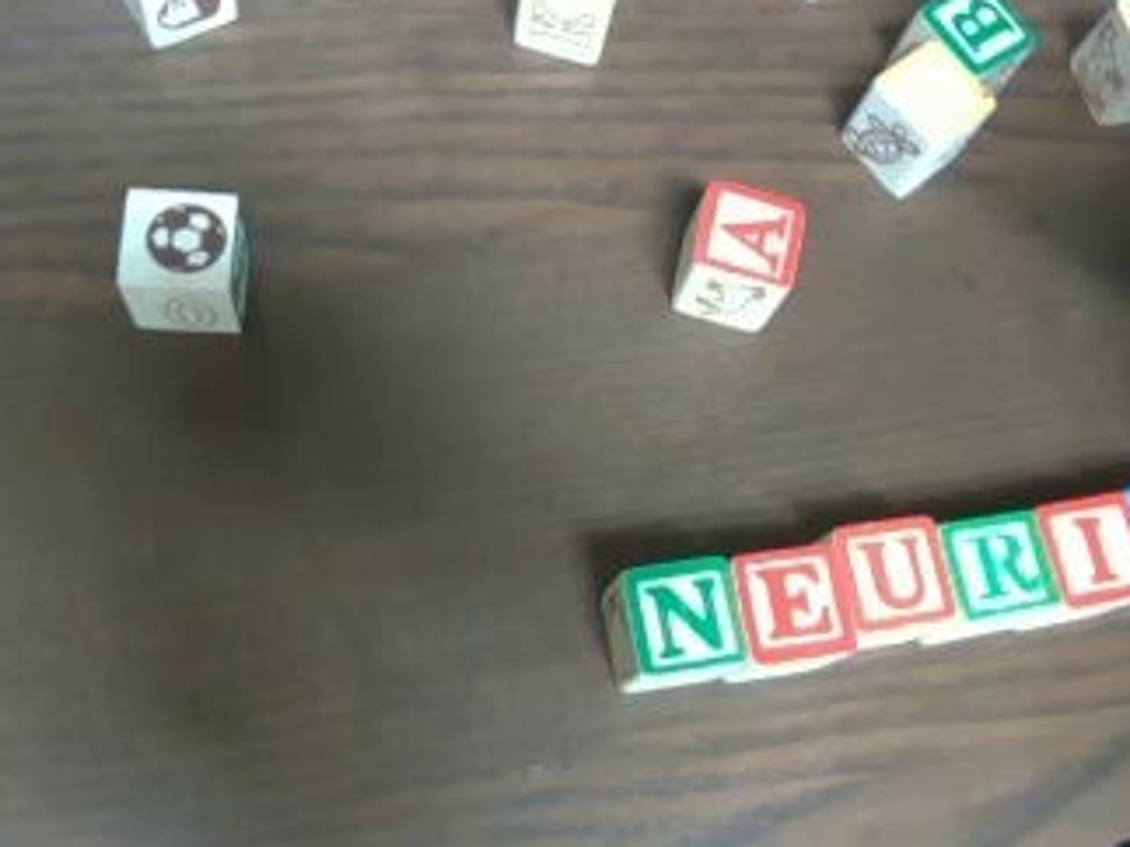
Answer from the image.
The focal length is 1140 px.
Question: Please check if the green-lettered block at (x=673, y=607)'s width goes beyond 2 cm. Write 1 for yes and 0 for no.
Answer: 1

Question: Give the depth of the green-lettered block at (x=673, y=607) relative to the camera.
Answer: 29.7 cm, roughly.

